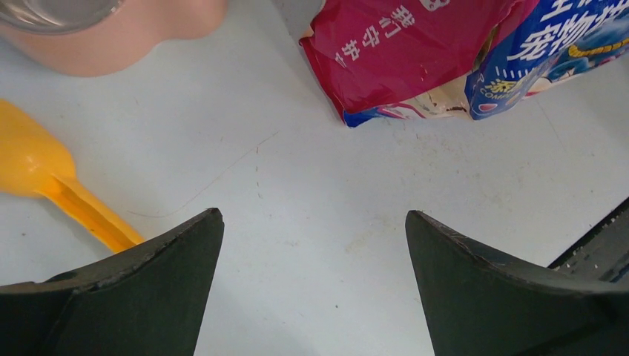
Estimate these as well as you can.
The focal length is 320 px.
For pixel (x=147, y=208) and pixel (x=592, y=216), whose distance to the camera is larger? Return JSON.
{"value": "pixel (x=592, y=216)"}
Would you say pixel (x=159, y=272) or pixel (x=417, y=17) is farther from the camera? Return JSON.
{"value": "pixel (x=417, y=17)"}
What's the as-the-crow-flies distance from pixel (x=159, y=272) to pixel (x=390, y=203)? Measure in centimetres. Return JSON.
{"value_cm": 29}
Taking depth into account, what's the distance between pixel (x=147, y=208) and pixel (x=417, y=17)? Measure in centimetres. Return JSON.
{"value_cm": 29}
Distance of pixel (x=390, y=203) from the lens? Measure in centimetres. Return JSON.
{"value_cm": 35}
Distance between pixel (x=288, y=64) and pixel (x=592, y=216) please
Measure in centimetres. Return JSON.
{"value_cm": 41}
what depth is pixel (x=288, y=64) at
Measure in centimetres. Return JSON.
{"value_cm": 34}
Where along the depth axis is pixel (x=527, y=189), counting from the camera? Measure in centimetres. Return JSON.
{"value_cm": 38}
